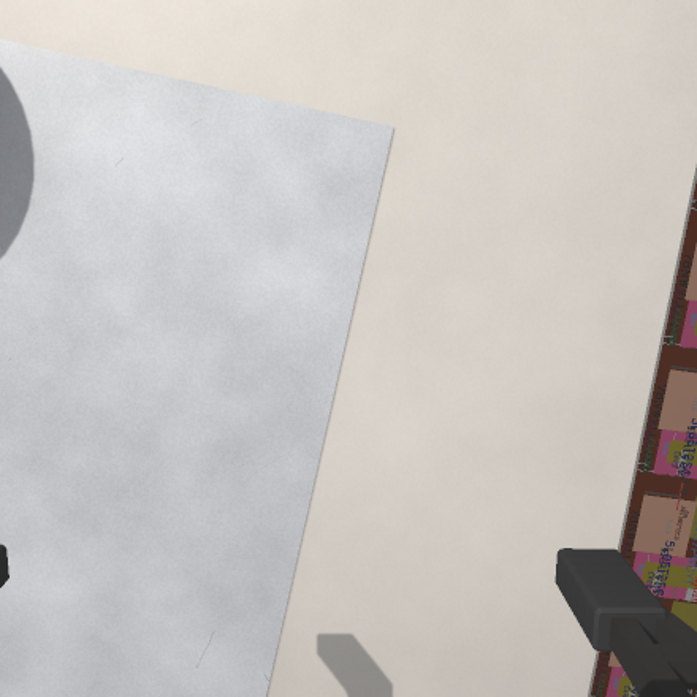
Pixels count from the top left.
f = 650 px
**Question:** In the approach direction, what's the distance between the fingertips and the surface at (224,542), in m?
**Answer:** 0.093 m

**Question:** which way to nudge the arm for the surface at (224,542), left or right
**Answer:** left

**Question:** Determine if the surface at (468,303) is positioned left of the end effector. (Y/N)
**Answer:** N

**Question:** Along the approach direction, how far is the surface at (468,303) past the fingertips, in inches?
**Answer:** 3.7 in

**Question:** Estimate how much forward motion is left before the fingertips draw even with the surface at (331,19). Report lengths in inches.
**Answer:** 3.8 in

